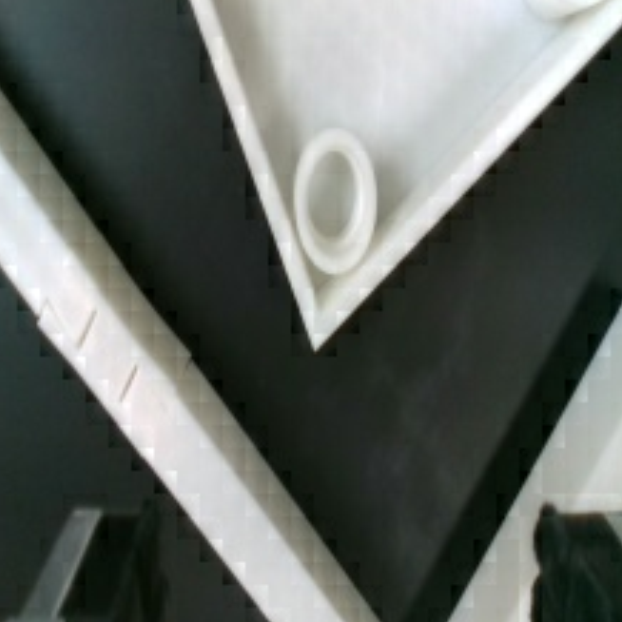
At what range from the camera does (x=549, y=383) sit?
8.72 inches

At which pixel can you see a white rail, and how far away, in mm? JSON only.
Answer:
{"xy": [166, 420], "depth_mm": 186}

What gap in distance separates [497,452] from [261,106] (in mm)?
149

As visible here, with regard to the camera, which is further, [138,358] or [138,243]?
[138,243]

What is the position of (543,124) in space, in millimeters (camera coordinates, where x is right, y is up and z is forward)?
(106, 48, 205)

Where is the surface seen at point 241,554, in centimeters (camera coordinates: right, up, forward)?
(-3.0, -5.9, 19.4)

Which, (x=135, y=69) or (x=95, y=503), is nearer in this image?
(x=135, y=69)

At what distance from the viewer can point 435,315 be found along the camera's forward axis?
8.44 inches

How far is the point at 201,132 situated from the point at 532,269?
0.519 feet

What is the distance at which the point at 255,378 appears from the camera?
215 millimetres

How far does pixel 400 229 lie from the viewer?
0.588 ft

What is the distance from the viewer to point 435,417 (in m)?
0.22

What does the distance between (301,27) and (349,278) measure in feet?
0.21

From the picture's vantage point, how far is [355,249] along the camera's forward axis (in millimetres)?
179

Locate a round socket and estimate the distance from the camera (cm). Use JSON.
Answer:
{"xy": [335, 201], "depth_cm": 20.1}

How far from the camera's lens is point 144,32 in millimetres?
194

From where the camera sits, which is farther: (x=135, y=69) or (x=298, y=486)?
(x=298, y=486)

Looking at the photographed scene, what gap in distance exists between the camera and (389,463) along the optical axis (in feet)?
0.73

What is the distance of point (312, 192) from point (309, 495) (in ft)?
0.28
